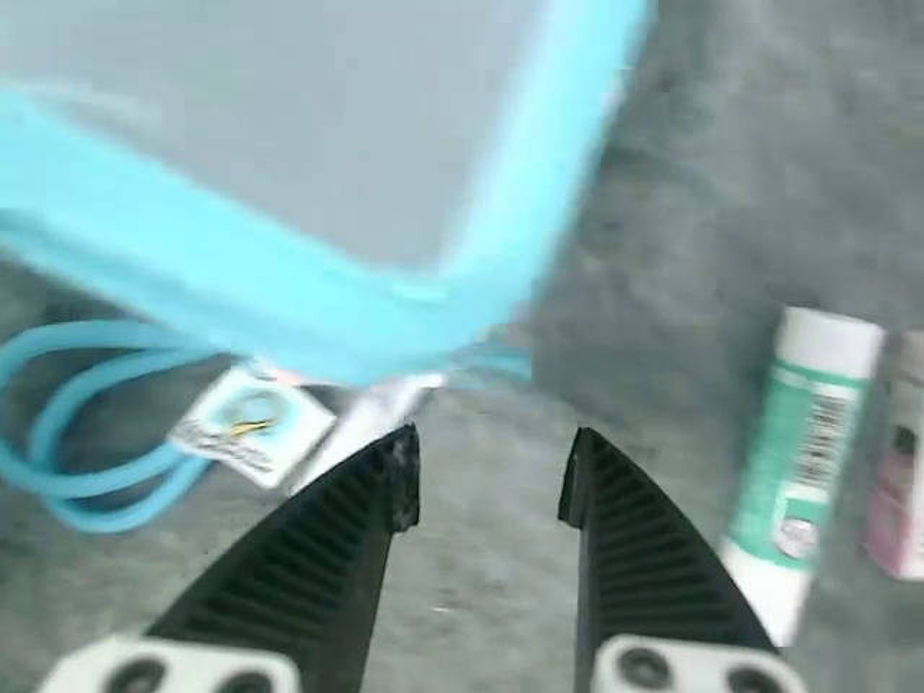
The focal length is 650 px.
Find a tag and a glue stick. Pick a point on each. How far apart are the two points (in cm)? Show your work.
Tag: pixel (249, 420), depth ≈ 15.8 cm
Glue stick: pixel (789, 477), depth ≈ 15.0 cm
Difference across the image ≈ 12.8 cm
Depth difference = 15.8 - 15.0 = 0.8 cm
Distance = √(difference across the image² + depth difference²) = √(12.8² + 0.8²) = 12.8 cm
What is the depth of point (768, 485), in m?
0.153
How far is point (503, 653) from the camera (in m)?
0.180
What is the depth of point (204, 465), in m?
0.167
